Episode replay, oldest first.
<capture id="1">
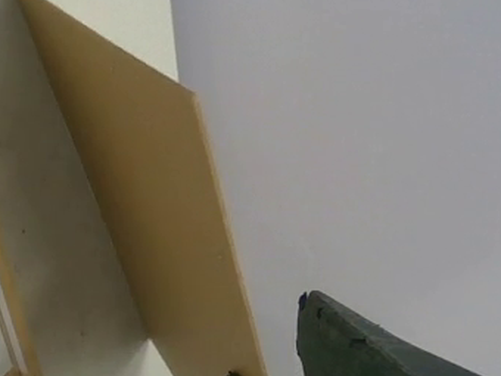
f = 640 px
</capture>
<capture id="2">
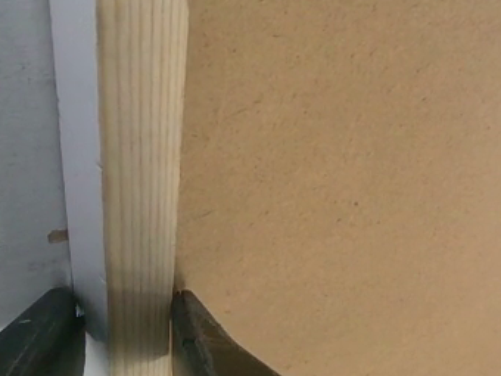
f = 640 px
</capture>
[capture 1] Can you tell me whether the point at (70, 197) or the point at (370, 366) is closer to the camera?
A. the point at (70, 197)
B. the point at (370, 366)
B. the point at (370, 366)
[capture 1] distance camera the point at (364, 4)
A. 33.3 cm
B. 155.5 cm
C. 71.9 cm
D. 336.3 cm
C. 71.9 cm
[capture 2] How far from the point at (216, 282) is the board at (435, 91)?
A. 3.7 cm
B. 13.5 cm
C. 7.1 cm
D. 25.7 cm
C. 7.1 cm
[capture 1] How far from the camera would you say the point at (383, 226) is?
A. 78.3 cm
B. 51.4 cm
A. 78.3 cm
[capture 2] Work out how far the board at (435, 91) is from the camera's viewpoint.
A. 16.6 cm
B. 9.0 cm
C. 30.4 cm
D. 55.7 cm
A. 16.6 cm
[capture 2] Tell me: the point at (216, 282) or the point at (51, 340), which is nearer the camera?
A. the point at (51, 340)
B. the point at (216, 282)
A. the point at (51, 340)
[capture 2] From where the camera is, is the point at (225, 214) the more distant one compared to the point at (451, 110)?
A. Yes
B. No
B. No
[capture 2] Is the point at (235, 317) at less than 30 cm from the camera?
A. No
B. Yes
B. Yes
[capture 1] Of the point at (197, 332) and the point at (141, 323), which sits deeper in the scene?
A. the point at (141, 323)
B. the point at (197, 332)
A. the point at (141, 323)
